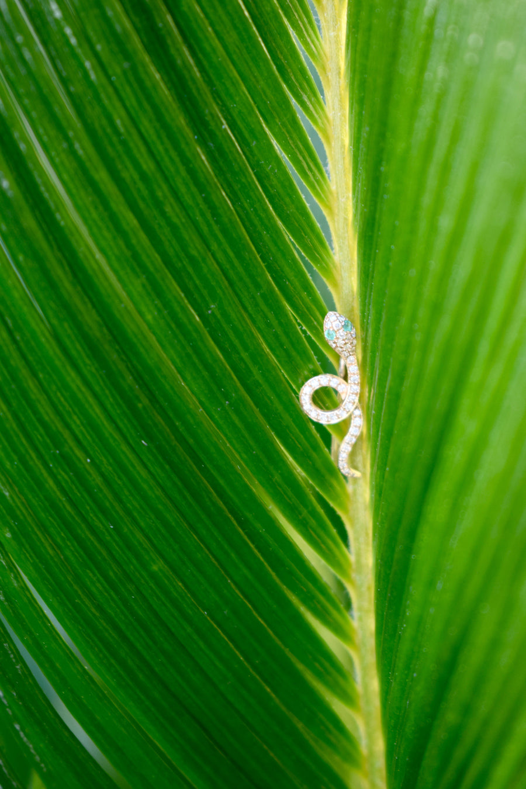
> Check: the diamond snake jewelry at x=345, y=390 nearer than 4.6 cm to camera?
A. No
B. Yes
A
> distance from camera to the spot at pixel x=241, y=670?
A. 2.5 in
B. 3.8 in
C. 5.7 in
B
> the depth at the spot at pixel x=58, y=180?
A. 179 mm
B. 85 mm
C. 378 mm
B
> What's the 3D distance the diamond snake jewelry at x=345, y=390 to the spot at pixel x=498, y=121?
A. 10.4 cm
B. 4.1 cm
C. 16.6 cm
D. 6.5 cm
B
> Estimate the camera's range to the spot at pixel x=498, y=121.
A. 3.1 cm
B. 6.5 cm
B
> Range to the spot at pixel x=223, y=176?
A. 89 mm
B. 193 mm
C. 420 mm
A
